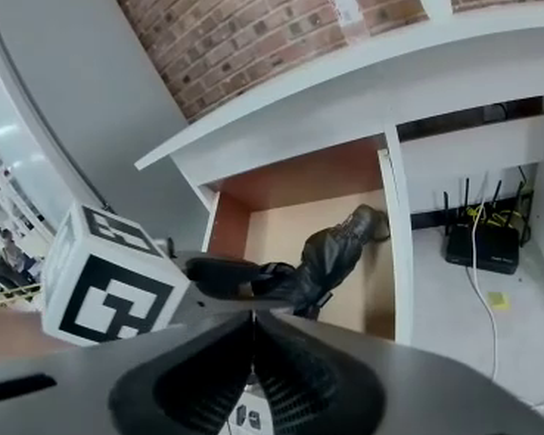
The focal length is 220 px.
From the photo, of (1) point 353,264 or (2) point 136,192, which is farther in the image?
(2) point 136,192

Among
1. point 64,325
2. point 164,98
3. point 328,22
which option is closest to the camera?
point 64,325

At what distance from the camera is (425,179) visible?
67.7cm

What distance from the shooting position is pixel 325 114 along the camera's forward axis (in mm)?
218

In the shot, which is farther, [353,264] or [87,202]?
[87,202]

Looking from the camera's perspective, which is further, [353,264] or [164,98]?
[164,98]

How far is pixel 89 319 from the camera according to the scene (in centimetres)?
9.6

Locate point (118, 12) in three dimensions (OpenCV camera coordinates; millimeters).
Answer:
(-557, -748, 517)

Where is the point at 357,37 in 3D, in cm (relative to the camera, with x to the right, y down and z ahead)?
(21.5, -42.9, 42.9)

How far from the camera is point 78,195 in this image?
442mm

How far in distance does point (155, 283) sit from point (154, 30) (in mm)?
989

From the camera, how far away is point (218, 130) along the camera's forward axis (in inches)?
10.62

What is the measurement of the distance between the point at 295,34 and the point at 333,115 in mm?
566

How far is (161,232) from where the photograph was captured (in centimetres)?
65.0

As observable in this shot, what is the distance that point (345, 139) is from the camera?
0.23 m

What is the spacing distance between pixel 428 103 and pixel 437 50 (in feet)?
0.17

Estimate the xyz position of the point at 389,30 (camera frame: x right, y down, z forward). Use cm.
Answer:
(34.8, -52.5, 47.7)

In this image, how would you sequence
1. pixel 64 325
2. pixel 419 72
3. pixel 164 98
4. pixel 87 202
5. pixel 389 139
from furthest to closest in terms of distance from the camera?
pixel 164 98, pixel 87 202, pixel 389 139, pixel 419 72, pixel 64 325

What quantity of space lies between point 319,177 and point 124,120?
618 mm

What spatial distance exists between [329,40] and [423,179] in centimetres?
54.2

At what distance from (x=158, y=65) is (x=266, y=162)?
829 millimetres

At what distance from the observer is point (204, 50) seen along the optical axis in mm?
651

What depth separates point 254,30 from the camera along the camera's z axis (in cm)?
57.3
